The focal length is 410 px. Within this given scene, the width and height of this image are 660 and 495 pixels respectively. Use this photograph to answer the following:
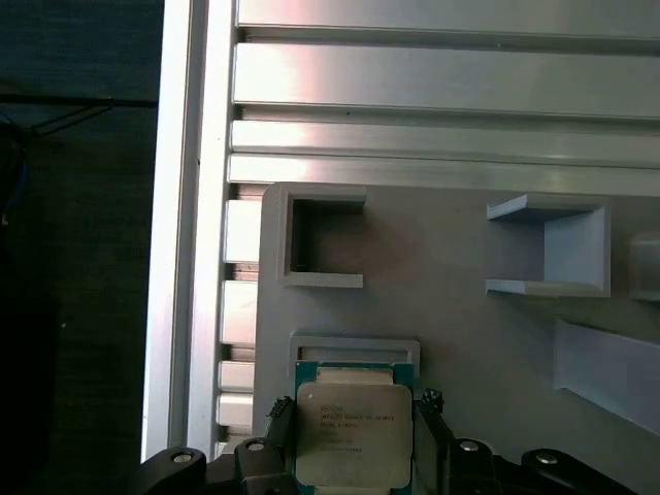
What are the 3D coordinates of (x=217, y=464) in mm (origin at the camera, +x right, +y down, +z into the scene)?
(-31, 59, 112)

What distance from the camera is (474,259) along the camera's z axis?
0.634 feet

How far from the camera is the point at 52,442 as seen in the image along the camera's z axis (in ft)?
3.404

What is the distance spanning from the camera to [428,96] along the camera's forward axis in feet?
0.663

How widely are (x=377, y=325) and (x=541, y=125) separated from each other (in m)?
0.128

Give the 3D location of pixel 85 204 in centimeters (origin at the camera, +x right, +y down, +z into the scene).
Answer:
(-63.5, -12.6, 105.7)

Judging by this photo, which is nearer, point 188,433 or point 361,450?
point 361,450

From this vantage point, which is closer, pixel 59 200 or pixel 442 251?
pixel 442 251

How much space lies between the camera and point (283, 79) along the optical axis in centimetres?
20.4

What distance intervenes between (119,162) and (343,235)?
1.048 m

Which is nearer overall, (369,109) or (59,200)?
(369,109)

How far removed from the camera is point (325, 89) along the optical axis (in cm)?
20.3

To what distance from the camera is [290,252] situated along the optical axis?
15.6 cm

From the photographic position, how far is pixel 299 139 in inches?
8.03

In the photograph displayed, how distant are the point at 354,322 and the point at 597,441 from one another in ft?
0.419

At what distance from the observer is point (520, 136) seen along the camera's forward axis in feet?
0.660

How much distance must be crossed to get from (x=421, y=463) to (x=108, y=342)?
109.3cm
